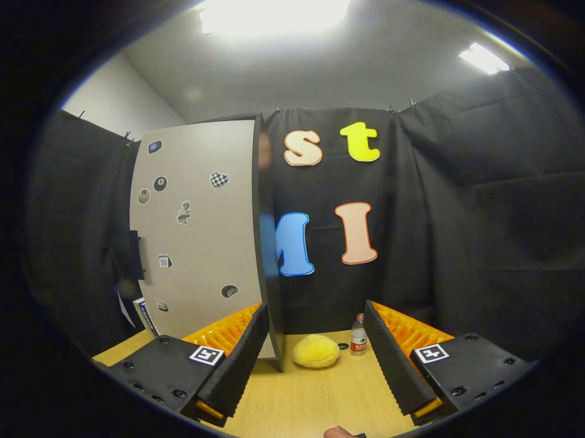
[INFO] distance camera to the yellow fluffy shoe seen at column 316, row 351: 19.5 inches.
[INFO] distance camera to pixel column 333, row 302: 30.1 inches.
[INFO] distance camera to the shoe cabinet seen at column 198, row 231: 14.0 inches.
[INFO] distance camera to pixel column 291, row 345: 25.0 inches.
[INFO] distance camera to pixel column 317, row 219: 31.6 inches.
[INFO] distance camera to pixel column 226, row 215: 14.4 inches.
